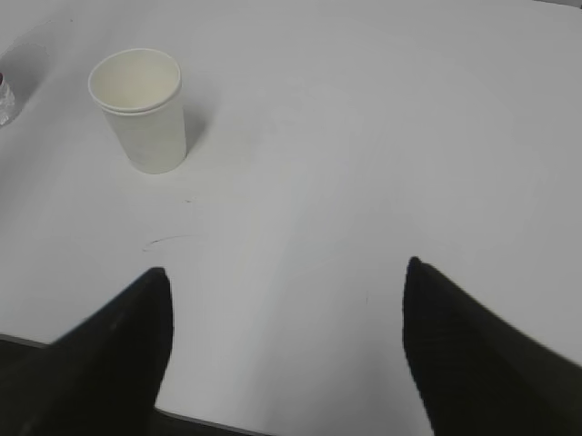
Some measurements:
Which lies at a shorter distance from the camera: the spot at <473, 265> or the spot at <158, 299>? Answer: The spot at <158, 299>.
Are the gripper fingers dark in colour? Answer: Yes, they are dark.
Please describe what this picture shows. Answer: The picture shows a pale, tapered, cup-like object on a white surface, with two dark gripper fingers at the bottom and part of another object at the left edge.
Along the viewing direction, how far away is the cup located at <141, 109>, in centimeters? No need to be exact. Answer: Roughly 33 centimetres.
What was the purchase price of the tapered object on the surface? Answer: The photo does not reveal its price.
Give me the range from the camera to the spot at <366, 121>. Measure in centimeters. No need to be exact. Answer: Roughly 47 centimetres.
